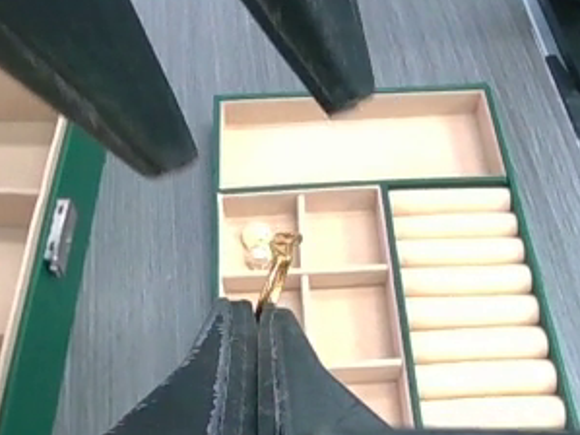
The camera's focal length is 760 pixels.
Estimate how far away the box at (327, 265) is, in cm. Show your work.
Physical size ≈ 15.4 cm
Edges: (215, 270), (533, 257)
Apparent size = √((533 − 215)² + (270 − 257)²) = 318 px
Distance = focal length × physical size / apparent size = 760 × 15.4 / 318 = 36.8 cm
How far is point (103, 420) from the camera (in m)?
0.346
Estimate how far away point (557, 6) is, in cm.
47.7
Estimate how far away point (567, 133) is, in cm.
43.4
